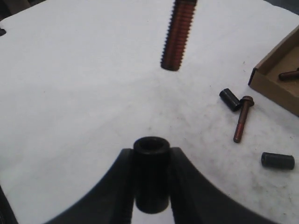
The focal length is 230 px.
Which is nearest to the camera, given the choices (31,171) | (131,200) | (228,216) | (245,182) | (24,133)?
(228,216)

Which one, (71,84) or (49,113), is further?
(71,84)

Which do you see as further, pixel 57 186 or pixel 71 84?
pixel 71 84

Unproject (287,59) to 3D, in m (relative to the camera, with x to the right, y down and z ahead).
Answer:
(0.238, -0.073, 0.400)

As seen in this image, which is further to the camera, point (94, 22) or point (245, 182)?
point (94, 22)

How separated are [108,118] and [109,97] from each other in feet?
0.137

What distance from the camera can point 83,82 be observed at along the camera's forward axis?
16.35 inches

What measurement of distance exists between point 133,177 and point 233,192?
8.70 inches

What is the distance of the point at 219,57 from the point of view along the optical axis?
1.383ft

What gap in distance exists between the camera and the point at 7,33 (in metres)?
0.524

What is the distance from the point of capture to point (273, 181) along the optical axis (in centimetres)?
28.8

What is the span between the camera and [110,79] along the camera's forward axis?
0.415 m

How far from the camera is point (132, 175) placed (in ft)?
0.340

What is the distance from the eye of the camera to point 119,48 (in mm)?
461

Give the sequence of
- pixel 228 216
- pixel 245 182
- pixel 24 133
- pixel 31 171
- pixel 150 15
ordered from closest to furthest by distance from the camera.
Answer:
pixel 228 216, pixel 245 182, pixel 31 171, pixel 24 133, pixel 150 15

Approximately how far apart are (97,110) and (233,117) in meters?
0.214

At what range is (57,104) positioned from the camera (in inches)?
15.40

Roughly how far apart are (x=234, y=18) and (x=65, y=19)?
1.242 feet

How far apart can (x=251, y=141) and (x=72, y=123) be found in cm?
26.9

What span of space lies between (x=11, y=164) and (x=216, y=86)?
0.335 metres

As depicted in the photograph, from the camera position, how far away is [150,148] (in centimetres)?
11.6

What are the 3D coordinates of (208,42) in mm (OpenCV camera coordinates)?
(113, -116, 447)

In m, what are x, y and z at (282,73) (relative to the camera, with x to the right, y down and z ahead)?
(0.213, -0.045, 0.370)
